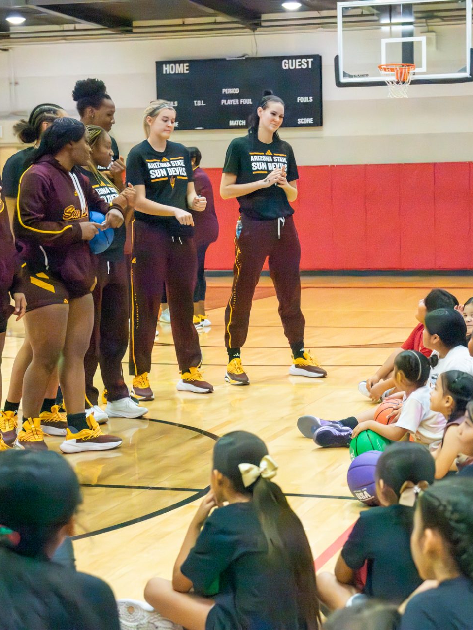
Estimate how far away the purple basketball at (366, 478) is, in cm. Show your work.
Opposite edges: (372, 450), (369, 506)
True size ~ 22.8 cm
Size in pixels = sqrt((372 - 369)**2 + (506 - 450)**2) = 56 px
Focal length ~ 870 px
Distance from the camera = focal length * true size / size in pixels = 870 * 22.8 / 56 = 354.2 cm
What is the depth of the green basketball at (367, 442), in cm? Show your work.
Opposite edges: (349, 451), (391, 441)
True size ~ 19.2 cm
Size in pixels = sqrt((391 - 349)**2 + (451 - 441)**2) = 43 px
Distance from the camera = focal length * true size / size in pixels = 870 * 19.2 / 43 = 388.5 cm
